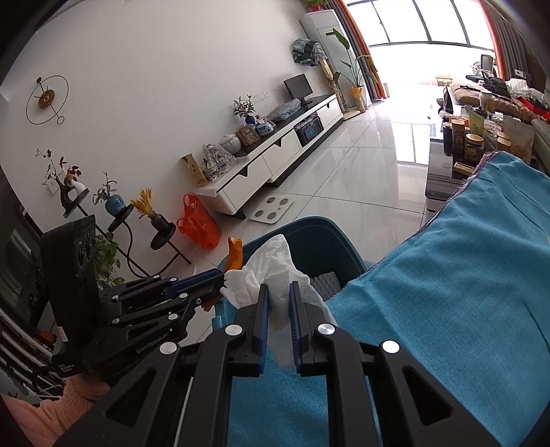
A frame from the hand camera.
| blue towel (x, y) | (447, 292) |
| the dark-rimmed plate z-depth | Not in the image |
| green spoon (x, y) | Green spoon not found |
